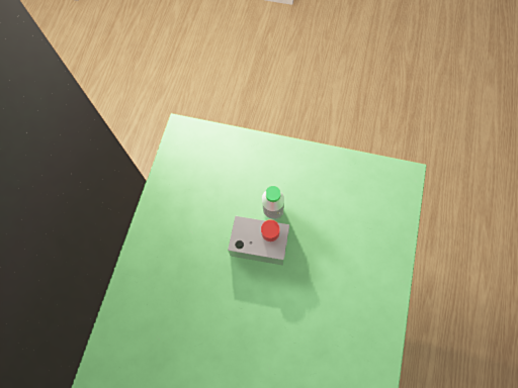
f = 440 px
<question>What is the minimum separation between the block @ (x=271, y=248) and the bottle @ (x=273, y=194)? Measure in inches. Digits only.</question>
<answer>0.7</answer>
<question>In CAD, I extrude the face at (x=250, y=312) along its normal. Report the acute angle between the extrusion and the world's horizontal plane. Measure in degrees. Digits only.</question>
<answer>90</answer>
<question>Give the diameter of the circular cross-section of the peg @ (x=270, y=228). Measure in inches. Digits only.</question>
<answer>1.4</answer>
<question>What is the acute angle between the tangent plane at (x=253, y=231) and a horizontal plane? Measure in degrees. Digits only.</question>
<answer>0</answer>
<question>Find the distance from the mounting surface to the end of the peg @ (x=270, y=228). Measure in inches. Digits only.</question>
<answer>1.1</answer>
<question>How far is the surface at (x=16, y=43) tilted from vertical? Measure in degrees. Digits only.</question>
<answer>0</answer>
